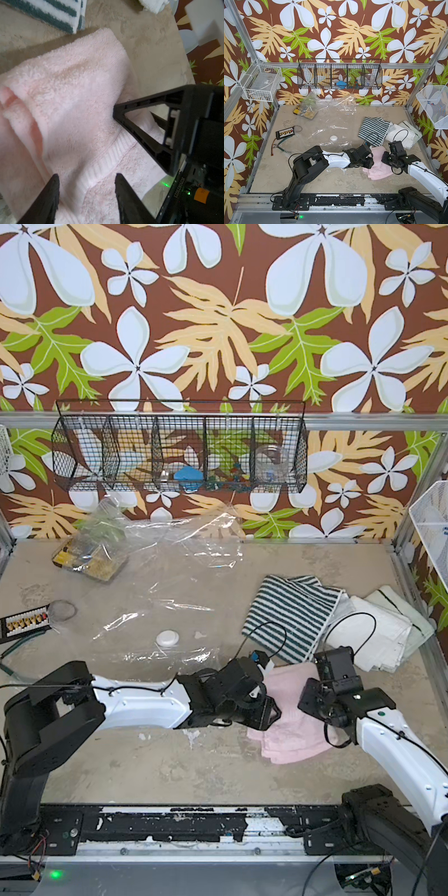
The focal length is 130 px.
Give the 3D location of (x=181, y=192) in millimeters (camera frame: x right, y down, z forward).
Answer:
(122, 137, 258)

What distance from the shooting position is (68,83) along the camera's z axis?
0.099m

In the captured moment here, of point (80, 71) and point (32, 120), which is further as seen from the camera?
point (80, 71)

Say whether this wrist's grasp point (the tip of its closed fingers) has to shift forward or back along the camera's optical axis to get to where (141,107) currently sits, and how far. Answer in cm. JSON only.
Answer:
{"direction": "forward", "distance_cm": 3.2}

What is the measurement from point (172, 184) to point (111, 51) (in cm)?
25.0

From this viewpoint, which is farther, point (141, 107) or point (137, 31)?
point (137, 31)

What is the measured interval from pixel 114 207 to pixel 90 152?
0.064 metres

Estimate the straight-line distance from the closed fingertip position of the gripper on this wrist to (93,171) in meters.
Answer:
0.025

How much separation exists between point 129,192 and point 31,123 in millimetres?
77

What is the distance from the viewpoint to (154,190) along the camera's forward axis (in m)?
0.224

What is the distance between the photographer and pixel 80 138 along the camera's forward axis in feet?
0.377

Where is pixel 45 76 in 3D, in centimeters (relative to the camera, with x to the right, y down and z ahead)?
(-5.1, -2.5, 8.8)

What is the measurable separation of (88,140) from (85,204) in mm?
56

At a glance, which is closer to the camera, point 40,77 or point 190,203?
point 40,77

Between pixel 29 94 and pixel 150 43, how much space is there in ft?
0.797

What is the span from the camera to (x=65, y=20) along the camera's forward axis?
12.7 cm

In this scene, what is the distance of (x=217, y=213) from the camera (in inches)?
8.81

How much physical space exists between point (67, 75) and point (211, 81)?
18.49 inches

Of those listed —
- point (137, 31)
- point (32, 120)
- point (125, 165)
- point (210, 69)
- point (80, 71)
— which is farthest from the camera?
point (210, 69)

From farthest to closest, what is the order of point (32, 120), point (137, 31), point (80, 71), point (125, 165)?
point (137, 31), point (125, 165), point (80, 71), point (32, 120)

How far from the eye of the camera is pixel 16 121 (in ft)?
0.251

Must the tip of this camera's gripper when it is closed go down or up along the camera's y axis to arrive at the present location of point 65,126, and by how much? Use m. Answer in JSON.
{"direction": "up", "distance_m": 0.038}

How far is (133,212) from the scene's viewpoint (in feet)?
0.216

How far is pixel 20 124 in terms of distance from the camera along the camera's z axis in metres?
0.078

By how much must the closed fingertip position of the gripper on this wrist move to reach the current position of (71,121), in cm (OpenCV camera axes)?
(-1.9, -4.1, 1.3)

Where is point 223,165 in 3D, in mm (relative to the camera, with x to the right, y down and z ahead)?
(66, 30, 91)

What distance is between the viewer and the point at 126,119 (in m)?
0.138
